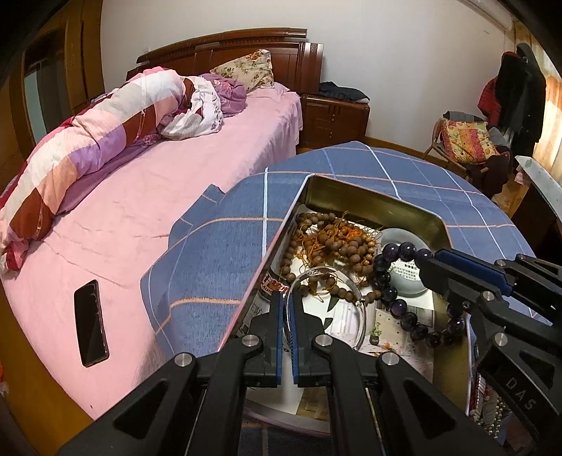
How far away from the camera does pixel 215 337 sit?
133mm

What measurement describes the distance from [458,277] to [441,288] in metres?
0.013

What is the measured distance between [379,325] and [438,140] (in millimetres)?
1620

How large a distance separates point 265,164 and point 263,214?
0.596 m

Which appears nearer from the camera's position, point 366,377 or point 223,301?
point 366,377

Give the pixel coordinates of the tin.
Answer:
[355,191]

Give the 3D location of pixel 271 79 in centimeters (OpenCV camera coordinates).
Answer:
(-8.6, -120.9, 126.8)

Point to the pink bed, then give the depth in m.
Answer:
(176, 175), 0.541 m

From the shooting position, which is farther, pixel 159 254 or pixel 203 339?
pixel 159 254

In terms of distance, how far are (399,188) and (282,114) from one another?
96.6cm

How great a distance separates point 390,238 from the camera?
0.201 meters

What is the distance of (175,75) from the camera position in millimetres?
655

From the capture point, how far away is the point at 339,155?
12.47 inches

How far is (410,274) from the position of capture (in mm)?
164

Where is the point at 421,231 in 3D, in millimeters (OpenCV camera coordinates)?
(147, -11, 196)

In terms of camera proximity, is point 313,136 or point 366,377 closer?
point 366,377

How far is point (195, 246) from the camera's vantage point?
0.643ft

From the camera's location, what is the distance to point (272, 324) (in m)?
0.090

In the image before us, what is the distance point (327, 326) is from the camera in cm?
14.5
